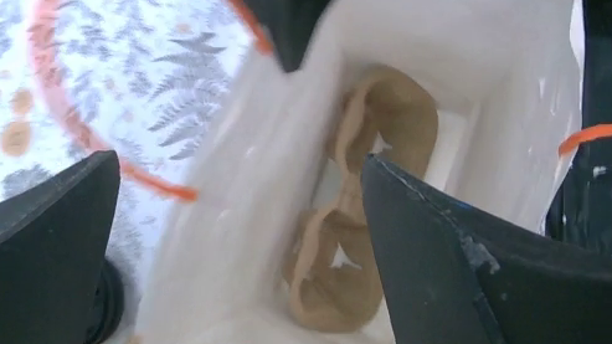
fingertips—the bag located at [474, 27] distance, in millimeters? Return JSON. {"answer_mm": 173}
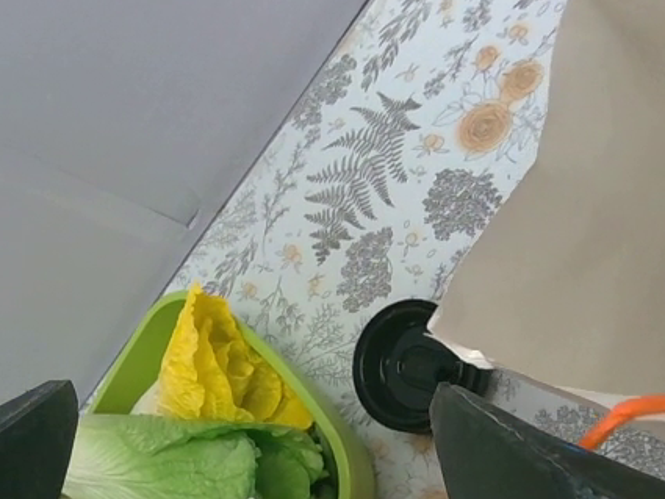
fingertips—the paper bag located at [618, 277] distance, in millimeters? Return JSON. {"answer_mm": 135}
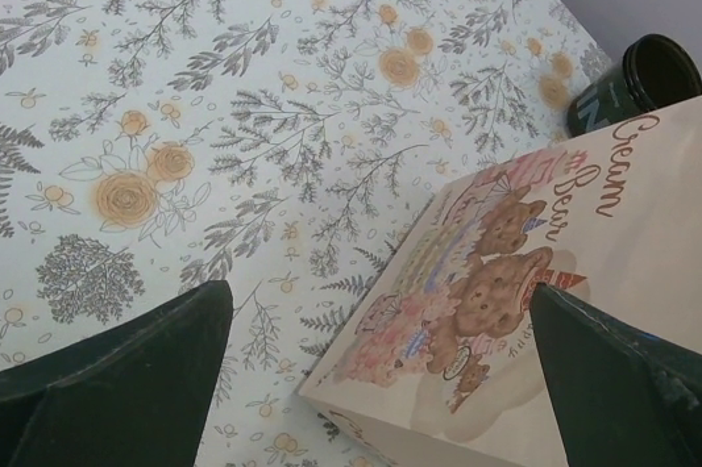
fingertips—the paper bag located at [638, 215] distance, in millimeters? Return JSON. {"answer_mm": 140}
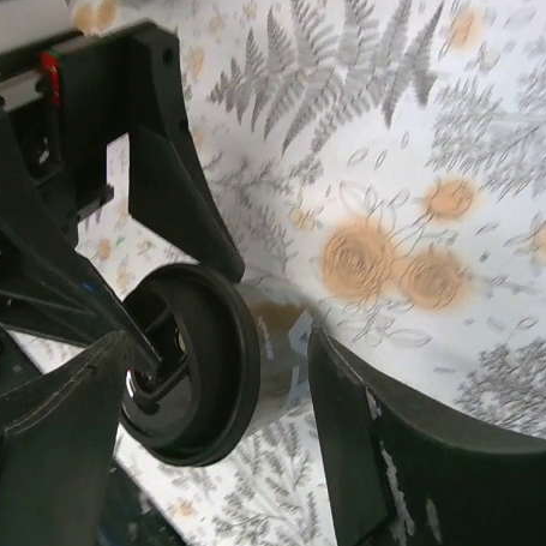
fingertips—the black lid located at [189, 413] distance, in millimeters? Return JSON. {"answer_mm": 48}
